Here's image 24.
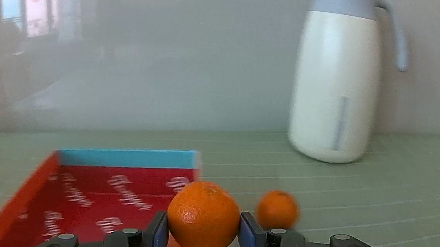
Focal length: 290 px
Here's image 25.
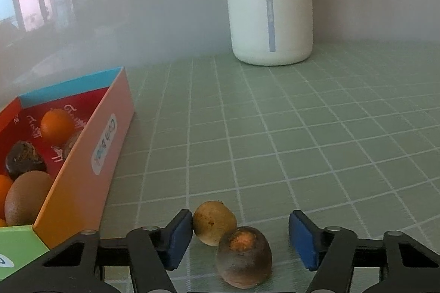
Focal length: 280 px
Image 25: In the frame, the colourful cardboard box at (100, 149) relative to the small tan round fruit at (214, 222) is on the left.
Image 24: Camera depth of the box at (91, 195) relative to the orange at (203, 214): farther.
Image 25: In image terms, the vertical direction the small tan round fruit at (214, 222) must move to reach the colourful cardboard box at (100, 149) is up.
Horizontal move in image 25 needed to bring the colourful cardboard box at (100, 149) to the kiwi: left.
